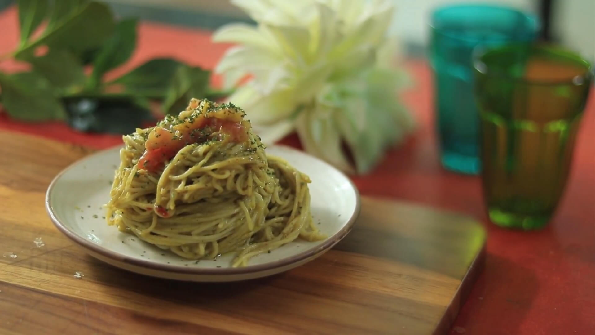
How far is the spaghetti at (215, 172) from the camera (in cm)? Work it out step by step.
Edges: (113, 182), (311, 182)
True size ≈ 12.5 cm
Apparent size = 311 - 113 = 198 px
Focal length ≈ 1110 px
Distance from the camera = focal length * true size / apparent size = 1110 * 12.5 / 198 = 70.1 cm
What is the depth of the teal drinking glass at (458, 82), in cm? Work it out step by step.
Edges: (477, 4), (477, 174)
True size ≈ 13.5 cm
Apparent size = 174 - 4 = 170 px
Distance from the camera = focal length * true size / apparent size = 1110 * 13.5 / 170 = 88.1 cm
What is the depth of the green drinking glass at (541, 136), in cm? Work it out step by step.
Edges: (533, 43), (533, 229)
True size ≈ 13.0 cm
Apparent size = 229 - 43 = 186 px
Distance from the camera = focal length * true size / apparent size = 1110 * 13.0 / 186 = 77.6 cm
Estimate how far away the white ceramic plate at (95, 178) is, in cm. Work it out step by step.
Edges: (45, 209), (359, 209)
True size ≈ 20.0 cm
Apparent size = 359 - 45 = 314 px
Distance from the camera = focal length * true size / apparent size = 1110 * 20.0 / 314 = 70.7 cm
